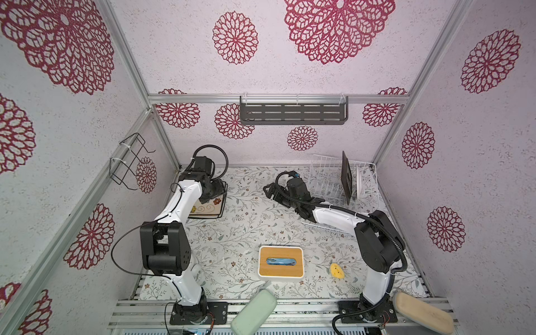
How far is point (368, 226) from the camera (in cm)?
50.9
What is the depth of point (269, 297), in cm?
75.5
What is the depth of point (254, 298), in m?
0.766
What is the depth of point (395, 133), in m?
1.076
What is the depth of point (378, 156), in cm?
121.0
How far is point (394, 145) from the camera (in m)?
1.110
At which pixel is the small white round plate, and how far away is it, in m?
(359, 180), 0.990 m
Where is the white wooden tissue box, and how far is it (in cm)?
(274, 262), 85.9 cm
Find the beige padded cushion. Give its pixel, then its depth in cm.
(410, 307), 74.8 cm
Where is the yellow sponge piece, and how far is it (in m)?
(336, 270), 0.833 m
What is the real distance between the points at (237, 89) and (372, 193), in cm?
86.4
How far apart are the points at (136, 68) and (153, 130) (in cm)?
28.4
